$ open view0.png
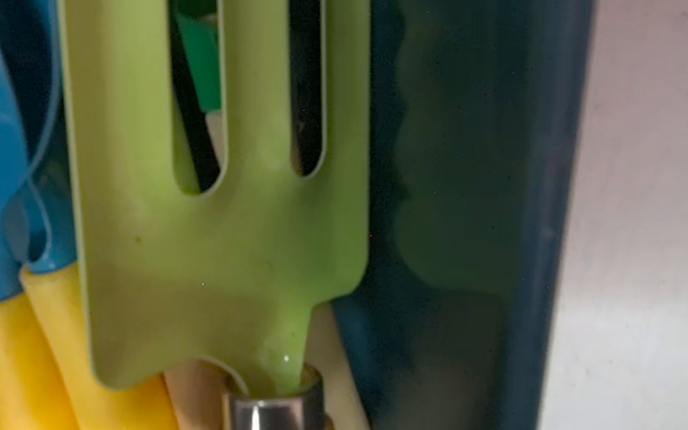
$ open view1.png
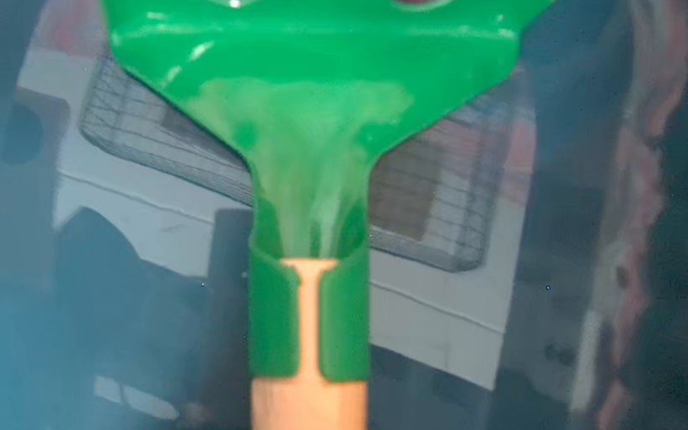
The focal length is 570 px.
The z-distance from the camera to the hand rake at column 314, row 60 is 9.4 centimetres.
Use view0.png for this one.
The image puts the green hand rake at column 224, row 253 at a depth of 9.5 centimetres.
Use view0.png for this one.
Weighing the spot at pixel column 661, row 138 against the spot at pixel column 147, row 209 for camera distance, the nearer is the spot at pixel column 147, row 209.
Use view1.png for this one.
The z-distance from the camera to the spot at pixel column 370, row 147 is 9.2 centimetres.
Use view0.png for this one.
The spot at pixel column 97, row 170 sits 7.7 centimetres from the camera.
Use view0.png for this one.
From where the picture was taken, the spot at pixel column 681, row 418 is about 17.4 centimetres away.
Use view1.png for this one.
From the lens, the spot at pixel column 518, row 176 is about 11.9 centimetres away.
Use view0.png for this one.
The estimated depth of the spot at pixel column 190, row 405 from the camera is 11.4 centimetres.
